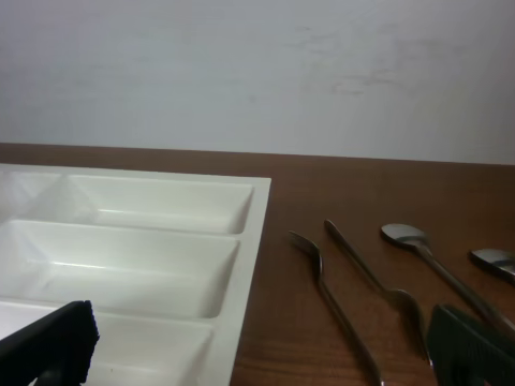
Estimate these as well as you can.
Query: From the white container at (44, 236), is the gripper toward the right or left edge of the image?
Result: right
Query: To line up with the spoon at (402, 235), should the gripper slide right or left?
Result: right
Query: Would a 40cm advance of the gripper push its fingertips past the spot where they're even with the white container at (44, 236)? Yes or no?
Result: Yes.
